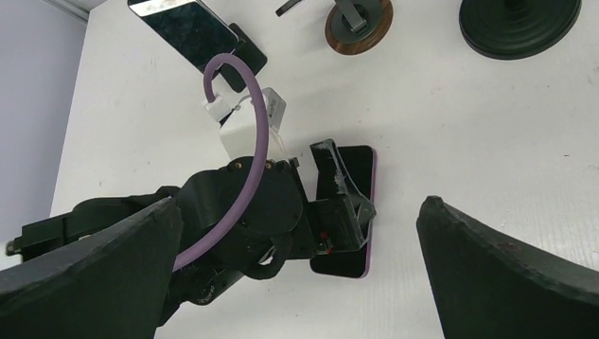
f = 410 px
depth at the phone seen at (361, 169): 0.462 m
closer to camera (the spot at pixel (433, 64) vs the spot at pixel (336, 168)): the spot at pixel (336, 168)
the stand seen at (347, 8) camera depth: 0.488 m
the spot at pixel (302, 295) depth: 0.472 m
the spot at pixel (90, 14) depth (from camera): 0.973 m
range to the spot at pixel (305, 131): 0.529 m
